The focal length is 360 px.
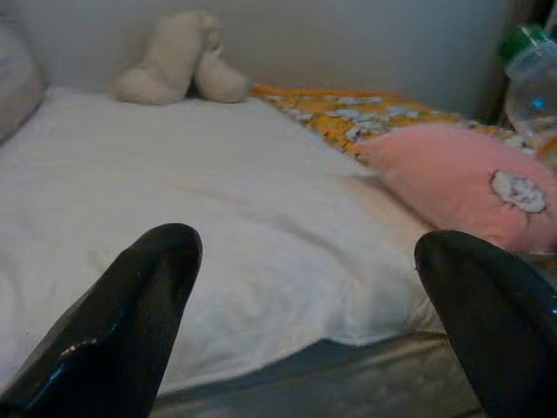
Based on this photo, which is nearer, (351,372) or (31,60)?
(351,372)

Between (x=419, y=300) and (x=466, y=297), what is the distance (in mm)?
450

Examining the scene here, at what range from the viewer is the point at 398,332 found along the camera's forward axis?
0.47 m

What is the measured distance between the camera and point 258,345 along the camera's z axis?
398 mm

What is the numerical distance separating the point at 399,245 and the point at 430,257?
0.49 m

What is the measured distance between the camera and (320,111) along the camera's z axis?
126.4 centimetres

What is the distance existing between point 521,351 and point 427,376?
527 mm

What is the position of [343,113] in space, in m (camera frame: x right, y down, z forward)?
(0.220, -0.340, 1.266)

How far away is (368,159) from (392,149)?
0.210 feet

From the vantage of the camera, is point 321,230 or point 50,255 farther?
point 321,230

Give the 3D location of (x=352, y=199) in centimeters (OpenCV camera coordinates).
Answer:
(13.5, -1.9, 68.4)

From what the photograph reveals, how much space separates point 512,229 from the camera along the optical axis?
464 mm

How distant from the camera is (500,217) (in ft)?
1.58

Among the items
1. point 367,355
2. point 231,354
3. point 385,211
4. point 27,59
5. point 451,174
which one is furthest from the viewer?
point 27,59

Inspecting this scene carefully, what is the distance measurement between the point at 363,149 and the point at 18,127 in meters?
0.83

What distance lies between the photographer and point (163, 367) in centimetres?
8.2

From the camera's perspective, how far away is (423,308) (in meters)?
0.49

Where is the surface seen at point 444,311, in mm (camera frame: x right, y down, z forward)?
(41, 26, 90)

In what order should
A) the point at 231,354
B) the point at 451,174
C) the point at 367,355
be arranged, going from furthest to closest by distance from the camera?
the point at 451,174 > the point at 367,355 > the point at 231,354

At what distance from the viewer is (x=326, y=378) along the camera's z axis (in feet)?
1.43

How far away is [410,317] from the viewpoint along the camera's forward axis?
479 mm

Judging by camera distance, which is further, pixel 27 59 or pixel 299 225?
pixel 27 59

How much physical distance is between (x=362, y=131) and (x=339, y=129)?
0.07m
